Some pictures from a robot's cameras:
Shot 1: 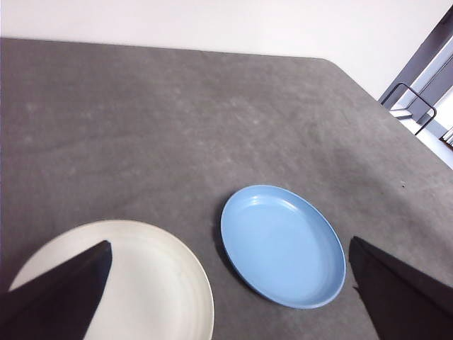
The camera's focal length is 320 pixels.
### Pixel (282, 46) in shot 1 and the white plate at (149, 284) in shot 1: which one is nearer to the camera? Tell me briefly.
The white plate at (149, 284) in shot 1, it seems.

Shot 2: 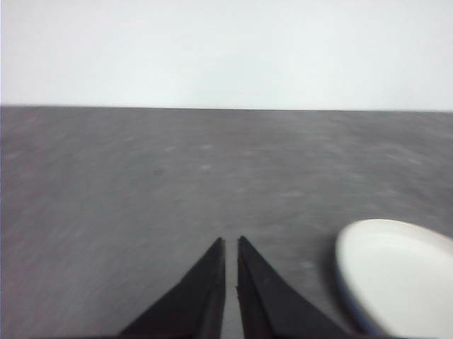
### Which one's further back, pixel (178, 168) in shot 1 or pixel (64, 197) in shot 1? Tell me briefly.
Pixel (178, 168) in shot 1 is farther.

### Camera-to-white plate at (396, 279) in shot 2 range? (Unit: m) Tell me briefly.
Close to 0.361 metres.

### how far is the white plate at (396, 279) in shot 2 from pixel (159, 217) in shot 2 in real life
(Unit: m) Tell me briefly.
Roughly 0.287 metres in a straight line.

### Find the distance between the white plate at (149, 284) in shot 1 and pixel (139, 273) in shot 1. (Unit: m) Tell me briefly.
Approximately 0.018 metres.

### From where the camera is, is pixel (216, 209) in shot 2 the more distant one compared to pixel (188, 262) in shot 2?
Yep.

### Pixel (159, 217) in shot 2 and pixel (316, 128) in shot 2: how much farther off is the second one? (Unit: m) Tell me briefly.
0.326 metres, approximately.

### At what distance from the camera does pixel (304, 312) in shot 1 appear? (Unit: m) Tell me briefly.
Looks like 0.430 metres.

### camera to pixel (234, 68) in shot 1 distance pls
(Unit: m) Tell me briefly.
0.839 metres, roughly.

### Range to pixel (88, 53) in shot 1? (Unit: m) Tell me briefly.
It's 0.647 metres away.

